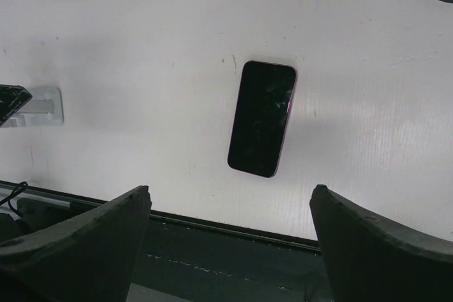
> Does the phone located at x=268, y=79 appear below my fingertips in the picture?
no
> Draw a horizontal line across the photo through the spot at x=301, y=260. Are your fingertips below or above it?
above
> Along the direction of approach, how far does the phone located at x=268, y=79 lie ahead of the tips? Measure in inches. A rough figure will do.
roughly 9 inches
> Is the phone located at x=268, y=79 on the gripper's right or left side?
right
